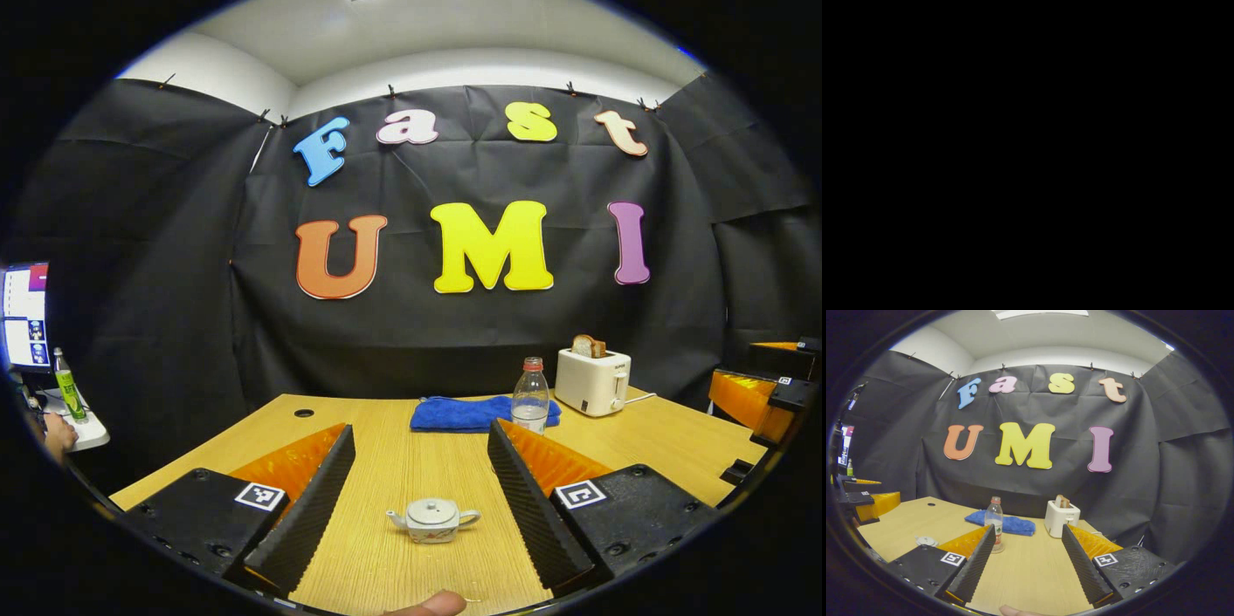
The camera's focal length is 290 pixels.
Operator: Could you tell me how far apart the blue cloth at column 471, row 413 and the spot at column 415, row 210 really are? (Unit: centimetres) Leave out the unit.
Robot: 66.1
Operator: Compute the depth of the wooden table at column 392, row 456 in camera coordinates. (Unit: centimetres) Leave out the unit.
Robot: 44.8
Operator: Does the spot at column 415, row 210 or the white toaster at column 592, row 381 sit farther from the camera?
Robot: spot at column 415, row 210
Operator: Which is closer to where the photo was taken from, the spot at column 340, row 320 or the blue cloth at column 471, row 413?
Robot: blue cloth at column 471, row 413
